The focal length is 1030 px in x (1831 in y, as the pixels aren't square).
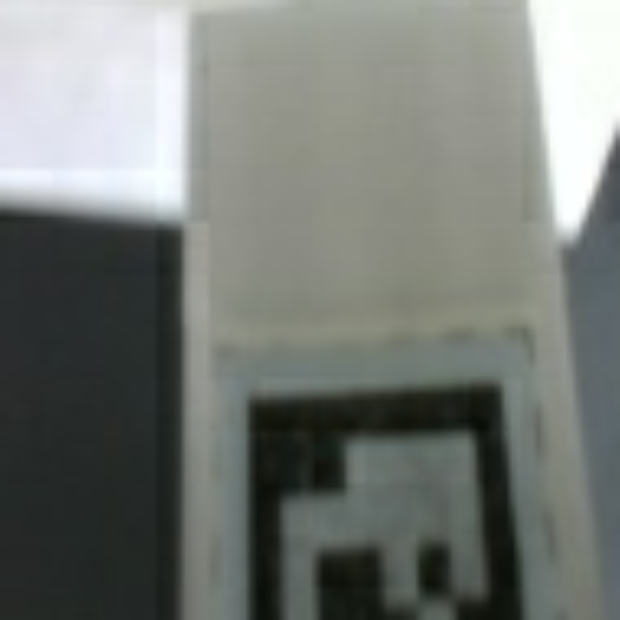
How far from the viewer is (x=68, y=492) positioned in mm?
261

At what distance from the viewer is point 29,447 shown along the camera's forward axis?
0.25 metres

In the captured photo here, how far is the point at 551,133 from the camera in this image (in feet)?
0.54

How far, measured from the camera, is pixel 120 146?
16.1 centimetres

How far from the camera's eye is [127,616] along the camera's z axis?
292 mm

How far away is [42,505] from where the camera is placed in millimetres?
263

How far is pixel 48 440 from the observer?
9.83 inches

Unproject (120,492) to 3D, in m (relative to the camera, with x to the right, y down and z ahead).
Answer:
(-0.048, 0.026, 0.262)

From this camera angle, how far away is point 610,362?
9.67 inches

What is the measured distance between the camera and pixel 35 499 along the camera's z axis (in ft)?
0.86

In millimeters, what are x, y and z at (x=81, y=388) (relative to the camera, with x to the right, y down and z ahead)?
(-53, 10, 239)

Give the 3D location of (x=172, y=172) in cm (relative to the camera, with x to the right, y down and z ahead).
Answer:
(-2.2, -1.2, 16.4)
